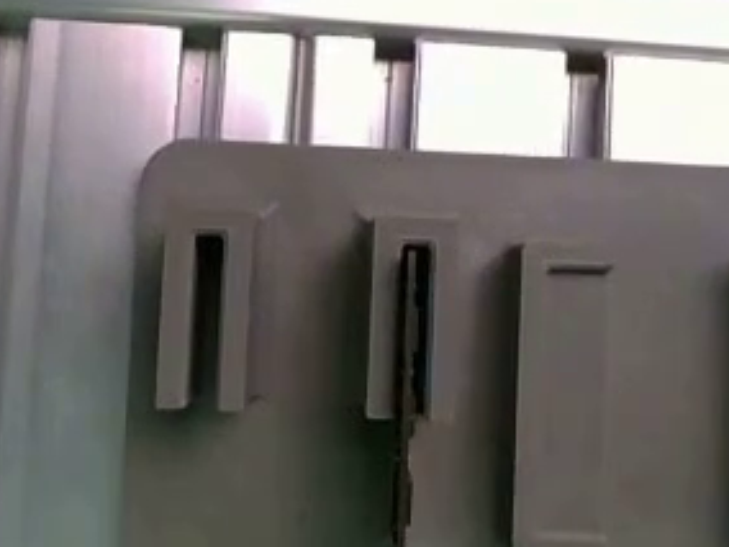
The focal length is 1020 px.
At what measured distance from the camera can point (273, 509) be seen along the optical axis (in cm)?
20.1

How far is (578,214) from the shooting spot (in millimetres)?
202

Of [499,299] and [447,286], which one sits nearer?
[447,286]

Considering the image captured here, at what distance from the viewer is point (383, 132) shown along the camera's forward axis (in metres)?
0.21

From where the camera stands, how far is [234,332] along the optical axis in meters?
0.18

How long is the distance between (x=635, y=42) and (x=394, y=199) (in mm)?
61

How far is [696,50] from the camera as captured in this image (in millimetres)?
211

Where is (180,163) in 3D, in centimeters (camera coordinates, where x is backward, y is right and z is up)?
(-19.9, -3.6, 2.2)

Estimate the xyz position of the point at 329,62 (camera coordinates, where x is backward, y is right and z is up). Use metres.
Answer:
(-0.206, -0.007, 0.043)

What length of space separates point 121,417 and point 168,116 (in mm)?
61

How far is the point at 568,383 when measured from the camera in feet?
0.64

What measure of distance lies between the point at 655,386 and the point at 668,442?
0.44 inches

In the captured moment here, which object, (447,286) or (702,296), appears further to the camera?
(702,296)

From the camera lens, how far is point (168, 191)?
199mm

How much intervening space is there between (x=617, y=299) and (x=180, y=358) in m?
0.09

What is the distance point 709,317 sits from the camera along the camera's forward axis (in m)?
0.20

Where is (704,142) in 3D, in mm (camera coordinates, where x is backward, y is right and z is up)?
(-211, 70, 27)

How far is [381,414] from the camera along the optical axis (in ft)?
0.59

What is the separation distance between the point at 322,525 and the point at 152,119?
0.09m

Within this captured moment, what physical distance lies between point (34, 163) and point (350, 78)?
6.6cm

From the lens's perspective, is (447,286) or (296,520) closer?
(447,286)
